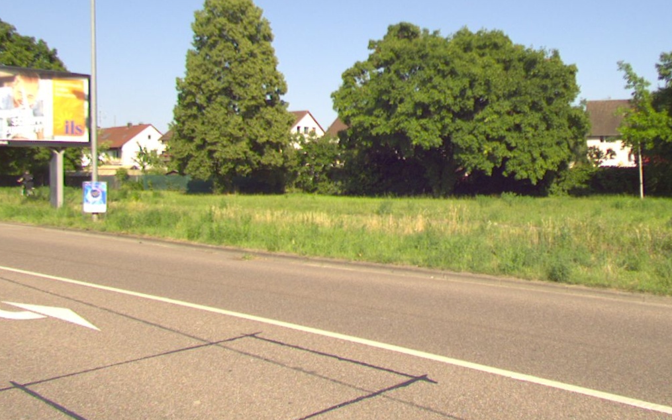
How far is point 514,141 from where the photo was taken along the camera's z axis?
36.2 m

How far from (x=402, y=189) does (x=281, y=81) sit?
1230 centimetres

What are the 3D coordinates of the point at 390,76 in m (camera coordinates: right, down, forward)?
(3.06, -7.18, 36.06)

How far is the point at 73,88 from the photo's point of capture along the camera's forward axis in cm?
2621

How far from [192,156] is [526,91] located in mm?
24140

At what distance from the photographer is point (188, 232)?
1513 centimetres

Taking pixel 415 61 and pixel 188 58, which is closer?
pixel 415 61

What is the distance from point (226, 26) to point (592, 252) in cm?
4124

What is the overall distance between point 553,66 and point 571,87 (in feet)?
5.99

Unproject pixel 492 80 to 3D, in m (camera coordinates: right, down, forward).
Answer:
(8.40, -6.69, 34.41)

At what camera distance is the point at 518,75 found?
36.5 m

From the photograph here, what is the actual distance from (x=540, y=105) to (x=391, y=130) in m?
8.35

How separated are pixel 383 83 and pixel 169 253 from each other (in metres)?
24.9

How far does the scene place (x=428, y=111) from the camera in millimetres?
39062

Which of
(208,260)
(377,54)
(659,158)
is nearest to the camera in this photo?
(208,260)

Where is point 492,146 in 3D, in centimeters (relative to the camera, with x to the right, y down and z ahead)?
(846, -334, 3486)

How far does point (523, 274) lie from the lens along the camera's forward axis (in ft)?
30.7

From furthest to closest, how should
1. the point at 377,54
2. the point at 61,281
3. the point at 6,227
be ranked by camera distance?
1. the point at 377,54
2. the point at 6,227
3. the point at 61,281

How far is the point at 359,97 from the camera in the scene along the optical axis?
39002 mm

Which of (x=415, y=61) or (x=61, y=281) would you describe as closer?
(x=61, y=281)

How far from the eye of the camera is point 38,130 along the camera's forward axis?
83.2ft

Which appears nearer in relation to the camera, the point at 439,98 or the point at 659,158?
the point at 439,98

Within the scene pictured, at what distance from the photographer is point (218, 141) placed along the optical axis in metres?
47.3
